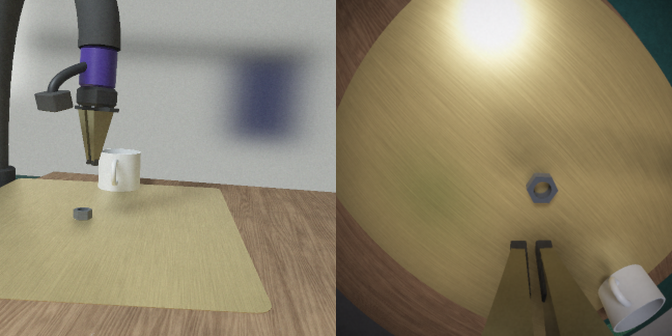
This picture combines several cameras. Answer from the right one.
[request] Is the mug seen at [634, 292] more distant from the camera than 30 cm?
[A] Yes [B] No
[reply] B
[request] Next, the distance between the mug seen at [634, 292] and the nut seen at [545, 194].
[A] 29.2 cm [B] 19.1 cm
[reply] B
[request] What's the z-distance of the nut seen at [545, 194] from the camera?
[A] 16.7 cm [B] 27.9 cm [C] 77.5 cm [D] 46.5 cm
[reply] A
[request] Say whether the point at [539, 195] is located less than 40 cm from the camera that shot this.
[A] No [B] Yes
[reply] B
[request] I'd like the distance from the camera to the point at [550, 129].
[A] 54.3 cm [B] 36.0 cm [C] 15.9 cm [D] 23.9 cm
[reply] C
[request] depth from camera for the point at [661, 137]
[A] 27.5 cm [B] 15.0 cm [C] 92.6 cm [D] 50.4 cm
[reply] B
